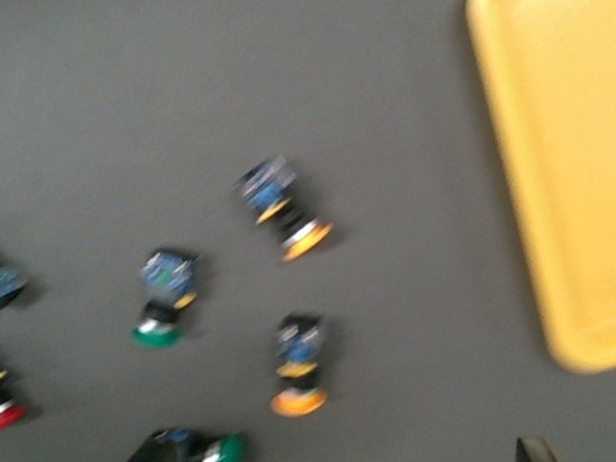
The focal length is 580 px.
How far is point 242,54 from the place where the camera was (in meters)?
0.468

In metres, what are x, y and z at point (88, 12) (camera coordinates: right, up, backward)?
(-0.169, 0.170, -0.478)

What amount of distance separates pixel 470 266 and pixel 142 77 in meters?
0.308

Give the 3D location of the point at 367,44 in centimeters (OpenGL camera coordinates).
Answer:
(4.7, 14.5, -45.2)

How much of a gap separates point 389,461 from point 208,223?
0.894 ft

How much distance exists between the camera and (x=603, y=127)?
43.5 centimetres

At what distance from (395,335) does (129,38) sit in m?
0.326

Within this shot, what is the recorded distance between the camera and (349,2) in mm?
447

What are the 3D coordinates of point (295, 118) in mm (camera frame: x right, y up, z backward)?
(-9, 90, -472)

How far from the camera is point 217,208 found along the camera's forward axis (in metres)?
0.497

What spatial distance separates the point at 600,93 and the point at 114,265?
1.398 ft

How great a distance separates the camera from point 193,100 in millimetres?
481

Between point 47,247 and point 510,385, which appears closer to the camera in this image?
point 510,385

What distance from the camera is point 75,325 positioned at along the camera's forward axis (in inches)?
21.17

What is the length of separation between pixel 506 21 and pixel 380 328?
0.879 ft

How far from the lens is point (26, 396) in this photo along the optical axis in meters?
0.560

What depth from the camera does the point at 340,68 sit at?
0.459m

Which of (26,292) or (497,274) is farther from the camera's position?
(26,292)

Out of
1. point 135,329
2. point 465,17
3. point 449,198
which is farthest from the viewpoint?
point 135,329

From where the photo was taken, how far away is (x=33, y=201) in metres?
0.518

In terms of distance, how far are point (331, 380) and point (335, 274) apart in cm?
10.0

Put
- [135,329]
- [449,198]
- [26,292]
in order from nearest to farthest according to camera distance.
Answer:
1. [449,198]
2. [135,329]
3. [26,292]

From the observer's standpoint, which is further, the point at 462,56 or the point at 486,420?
the point at 486,420
